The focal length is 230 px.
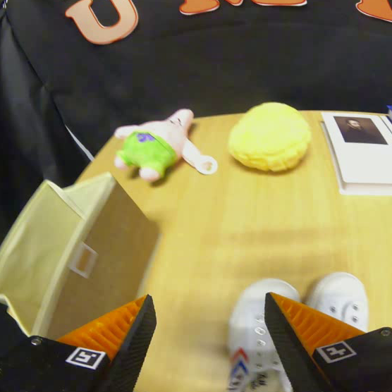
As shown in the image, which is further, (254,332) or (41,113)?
(41,113)

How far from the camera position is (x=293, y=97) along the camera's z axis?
2.042 ft

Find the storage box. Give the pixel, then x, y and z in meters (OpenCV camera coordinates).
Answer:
(70, 261), at (-0.133, 0.077, 0.210)

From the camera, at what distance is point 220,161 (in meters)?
0.507

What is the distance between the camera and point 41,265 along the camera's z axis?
1.066 ft

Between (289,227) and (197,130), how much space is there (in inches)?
16.93

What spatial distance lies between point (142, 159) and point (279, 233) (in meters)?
0.319

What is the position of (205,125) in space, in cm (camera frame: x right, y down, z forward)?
(2.6, -24.1, 65.6)

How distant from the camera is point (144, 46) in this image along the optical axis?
58.9cm

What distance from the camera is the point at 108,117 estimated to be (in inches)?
34.58

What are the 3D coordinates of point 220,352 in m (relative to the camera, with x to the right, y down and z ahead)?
(0.030, 0.237, 0.236)

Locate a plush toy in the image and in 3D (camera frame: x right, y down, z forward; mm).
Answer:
(154, 145), at (-88, -122, 473)

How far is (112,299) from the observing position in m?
0.258

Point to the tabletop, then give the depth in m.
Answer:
[243,236], 0.361 m

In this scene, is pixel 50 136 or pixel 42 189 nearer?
pixel 42 189

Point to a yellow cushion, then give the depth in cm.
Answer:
(270,135), 38.5 cm

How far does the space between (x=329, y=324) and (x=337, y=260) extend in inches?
9.66

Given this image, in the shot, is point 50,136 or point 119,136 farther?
point 50,136

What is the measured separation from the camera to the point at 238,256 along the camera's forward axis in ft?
1.110

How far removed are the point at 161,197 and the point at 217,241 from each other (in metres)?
0.176

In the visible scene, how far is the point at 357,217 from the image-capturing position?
0.313m
